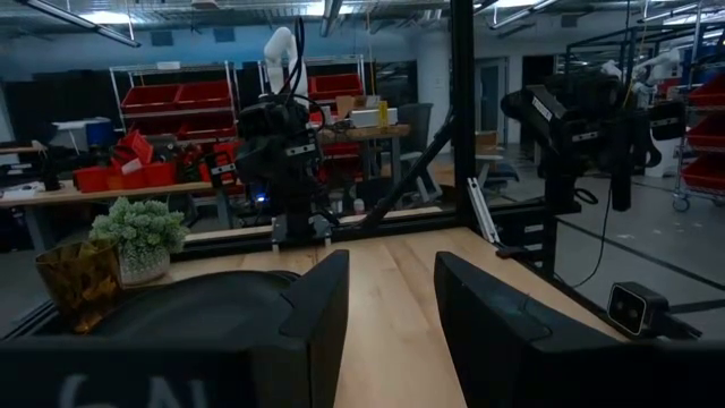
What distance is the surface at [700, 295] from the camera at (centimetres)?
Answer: ~201.6 cm
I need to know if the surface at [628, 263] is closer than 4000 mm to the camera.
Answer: yep
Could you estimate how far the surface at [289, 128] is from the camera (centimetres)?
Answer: ~57.2 cm
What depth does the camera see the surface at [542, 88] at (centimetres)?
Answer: ~85.2 cm
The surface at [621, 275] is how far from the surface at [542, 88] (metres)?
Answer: ~2.002 m
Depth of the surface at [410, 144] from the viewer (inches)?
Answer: ~96.3 in
